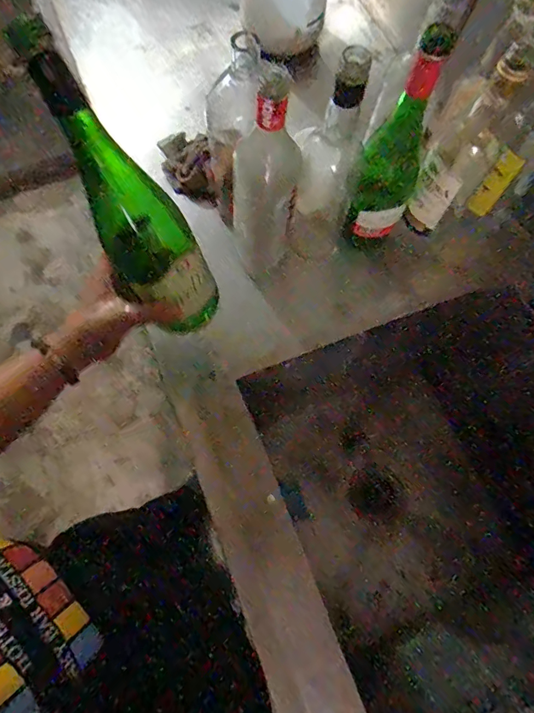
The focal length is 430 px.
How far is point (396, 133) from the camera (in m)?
0.49
